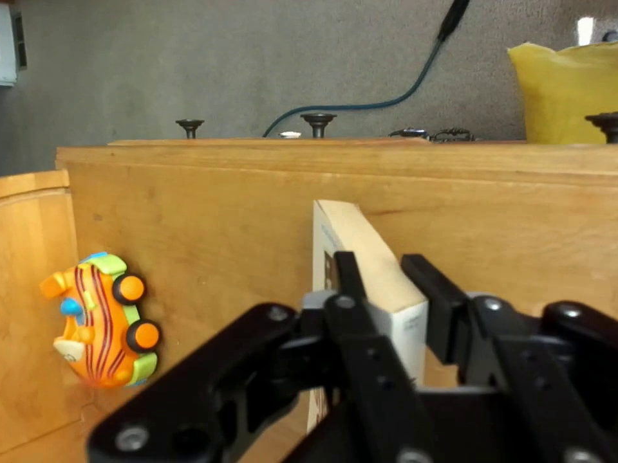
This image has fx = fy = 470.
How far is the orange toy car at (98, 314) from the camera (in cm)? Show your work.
Actual size ≈ 11.2 cm
Opposite edges: (81, 262), (123, 386)
Apparent size = √((123 − 81)² + (386 − 262)²) = 131 px
Depth = focal length × actual size ÷ apparent size = 470 × 11.2 ÷ 131 = 40.2 cm
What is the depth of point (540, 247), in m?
0.20
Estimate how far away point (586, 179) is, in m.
0.18
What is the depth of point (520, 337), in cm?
10.5
